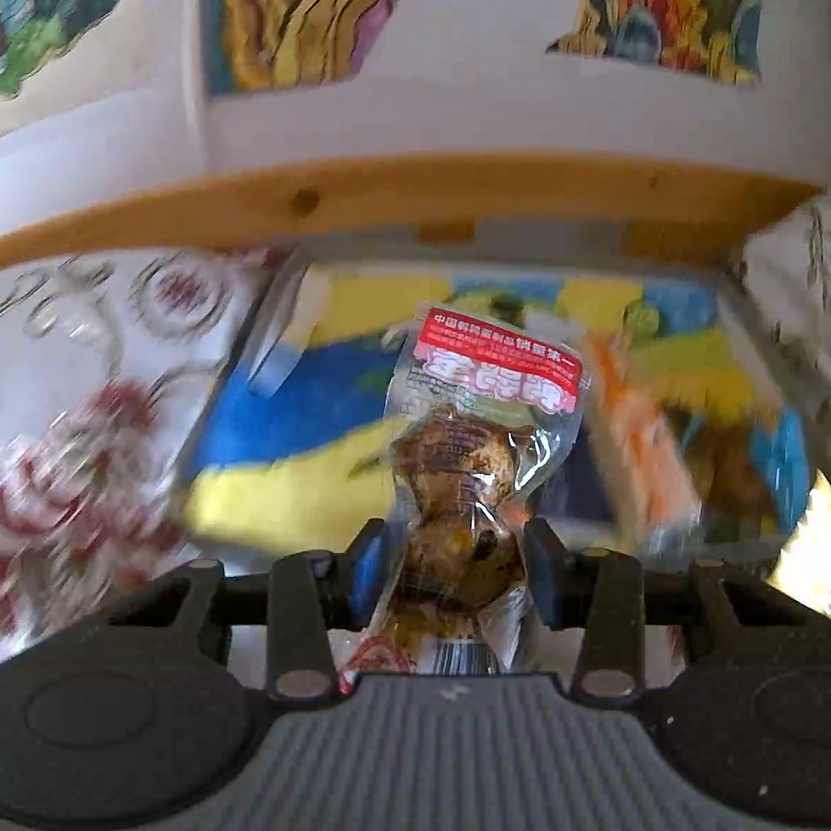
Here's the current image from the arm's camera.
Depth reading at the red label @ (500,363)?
16.7 centimeters.
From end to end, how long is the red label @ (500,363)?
5.5 centimeters.
